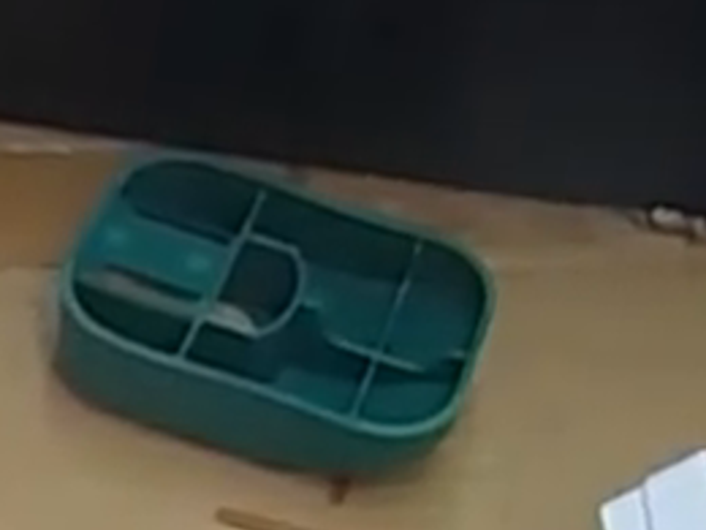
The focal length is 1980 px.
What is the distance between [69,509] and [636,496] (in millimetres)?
122

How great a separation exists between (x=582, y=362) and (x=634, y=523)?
0.11m

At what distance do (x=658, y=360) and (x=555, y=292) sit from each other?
31 millimetres

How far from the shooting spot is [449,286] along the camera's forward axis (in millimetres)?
467

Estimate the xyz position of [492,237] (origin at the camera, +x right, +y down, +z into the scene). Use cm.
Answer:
(3.6, -0.7, 50.8)

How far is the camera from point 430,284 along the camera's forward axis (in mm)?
468

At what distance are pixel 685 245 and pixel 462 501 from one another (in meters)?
0.12

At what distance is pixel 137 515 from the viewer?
16.77 inches

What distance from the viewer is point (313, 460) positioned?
1.422 ft

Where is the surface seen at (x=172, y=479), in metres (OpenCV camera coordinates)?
(-0.040, 0.047, 0.435)

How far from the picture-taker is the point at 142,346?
1.415ft

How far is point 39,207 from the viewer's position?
0.48m

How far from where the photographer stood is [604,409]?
1.576 ft

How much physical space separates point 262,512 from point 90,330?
2.15 inches

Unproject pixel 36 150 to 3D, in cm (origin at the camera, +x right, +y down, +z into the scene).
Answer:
(-8.0, -2.9, 49.6)

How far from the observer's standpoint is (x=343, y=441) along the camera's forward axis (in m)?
0.43

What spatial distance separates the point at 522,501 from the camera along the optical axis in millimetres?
445
